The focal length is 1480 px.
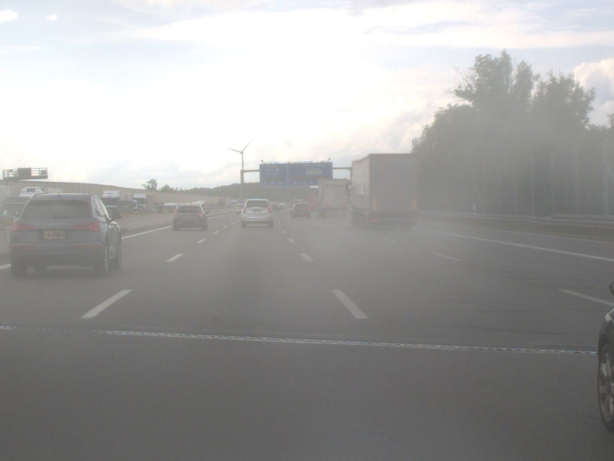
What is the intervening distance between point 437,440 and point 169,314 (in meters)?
10.5

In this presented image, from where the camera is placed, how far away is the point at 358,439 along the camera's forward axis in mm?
9677

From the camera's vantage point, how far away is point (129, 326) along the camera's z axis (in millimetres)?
18122

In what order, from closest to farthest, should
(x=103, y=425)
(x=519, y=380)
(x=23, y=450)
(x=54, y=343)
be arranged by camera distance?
(x=23, y=450) → (x=103, y=425) → (x=519, y=380) → (x=54, y=343)

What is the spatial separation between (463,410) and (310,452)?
87.0 inches

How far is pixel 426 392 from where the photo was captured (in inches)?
467

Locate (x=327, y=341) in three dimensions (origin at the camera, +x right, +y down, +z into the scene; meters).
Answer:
(0.23, 1.21, 16.29)

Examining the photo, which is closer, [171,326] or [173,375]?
[173,375]

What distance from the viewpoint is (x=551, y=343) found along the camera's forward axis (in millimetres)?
15960

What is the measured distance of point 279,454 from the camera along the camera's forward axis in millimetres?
8977

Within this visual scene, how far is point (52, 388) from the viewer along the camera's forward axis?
12037 millimetres

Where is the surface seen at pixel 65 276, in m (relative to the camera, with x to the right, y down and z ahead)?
(-4.37, 0.82, 26.73)

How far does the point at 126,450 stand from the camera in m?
9.11

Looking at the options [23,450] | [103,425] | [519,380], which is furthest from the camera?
[519,380]

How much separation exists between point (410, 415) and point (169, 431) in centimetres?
178

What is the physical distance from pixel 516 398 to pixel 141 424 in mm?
3054

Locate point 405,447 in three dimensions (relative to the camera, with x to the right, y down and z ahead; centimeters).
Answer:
(62, 134, 925)

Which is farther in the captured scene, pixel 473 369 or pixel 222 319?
pixel 222 319

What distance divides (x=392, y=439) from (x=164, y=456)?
5.30 feet

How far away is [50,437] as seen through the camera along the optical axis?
960 centimetres

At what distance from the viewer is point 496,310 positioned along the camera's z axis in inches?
816

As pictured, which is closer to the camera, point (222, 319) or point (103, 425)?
point (103, 425)

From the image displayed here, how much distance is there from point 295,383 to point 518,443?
3.25 metres
